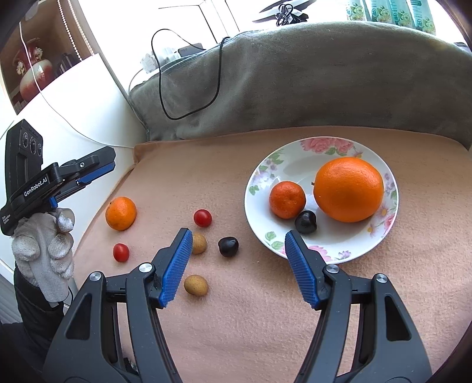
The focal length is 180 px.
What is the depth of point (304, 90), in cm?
23.2
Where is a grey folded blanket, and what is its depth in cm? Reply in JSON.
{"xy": [295, 82], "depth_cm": 22.7}
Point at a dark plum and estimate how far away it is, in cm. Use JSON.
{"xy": [305, 222], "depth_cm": 17.3}
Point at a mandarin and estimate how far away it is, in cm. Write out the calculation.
Pixel: (287, 199)
Edges: (268, 200), (306, 200)
Apparent size = 306 − 268 = 38 px
Physical size ≈ 4.0 cm
Depth = focal length × physical size / apparent size = 180 × 4.0 / 38 = 18.9 cm
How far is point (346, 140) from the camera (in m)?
0.210
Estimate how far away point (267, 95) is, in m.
0.258
